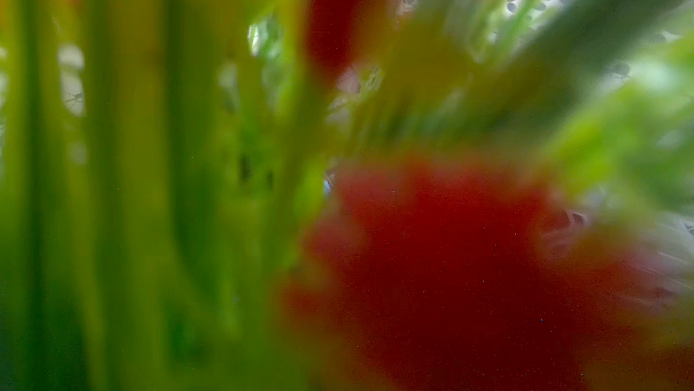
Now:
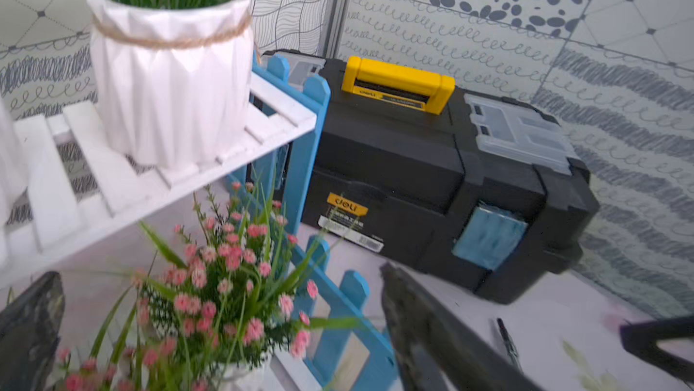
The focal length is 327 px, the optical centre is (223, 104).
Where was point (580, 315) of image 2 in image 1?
out of view
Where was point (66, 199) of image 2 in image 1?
out of view
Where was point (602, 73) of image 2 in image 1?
out of view
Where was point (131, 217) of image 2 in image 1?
out of view
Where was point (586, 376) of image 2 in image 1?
out of view
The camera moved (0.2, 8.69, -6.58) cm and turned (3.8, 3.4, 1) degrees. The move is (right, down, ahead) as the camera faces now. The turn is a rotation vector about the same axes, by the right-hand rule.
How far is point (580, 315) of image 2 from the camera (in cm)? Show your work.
Match in image 1: out of view, so can't triangulate
Depth ≈ 39.4 cm
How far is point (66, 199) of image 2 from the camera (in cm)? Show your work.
Match in image 1: out of view, so can't triangulate
Depth ≈ 15.7 cm
